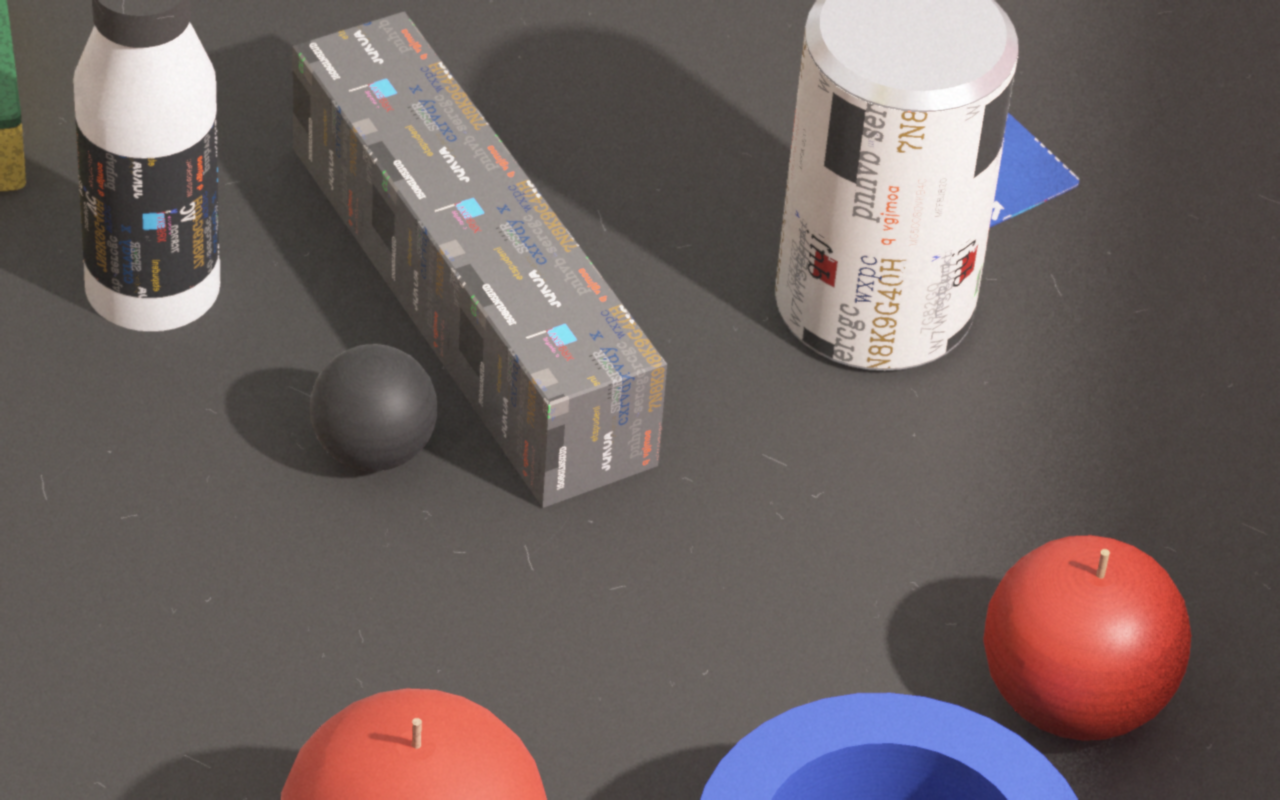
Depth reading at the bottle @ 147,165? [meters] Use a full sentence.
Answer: In camera coordinates, the bottle @ 147,165 has a depth of 1.28 m.
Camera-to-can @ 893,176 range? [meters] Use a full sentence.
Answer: The can @ 893,176 lies at roughly 1.27 m from the camera.
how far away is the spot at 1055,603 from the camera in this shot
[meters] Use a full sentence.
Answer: Along the camera's viewing axis, the spot at 1055,603 is 1.20 m out.
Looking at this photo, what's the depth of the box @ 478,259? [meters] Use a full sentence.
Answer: The estimated depth of the box @ 478,259 from the camera is 1.29 m.
